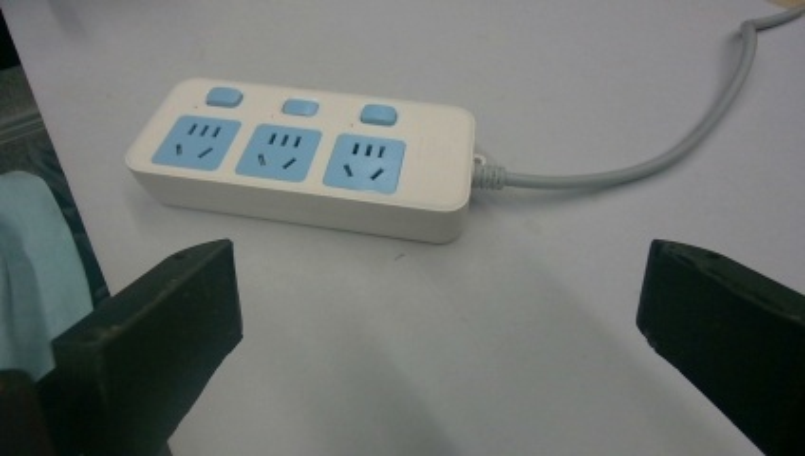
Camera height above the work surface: 17.5 centimetres
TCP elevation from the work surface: 7.8 centimetres
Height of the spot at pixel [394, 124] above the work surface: 2.8 centimetres
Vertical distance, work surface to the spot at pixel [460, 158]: 2.8 centimetres
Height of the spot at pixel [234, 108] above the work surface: 2.9 centimetres
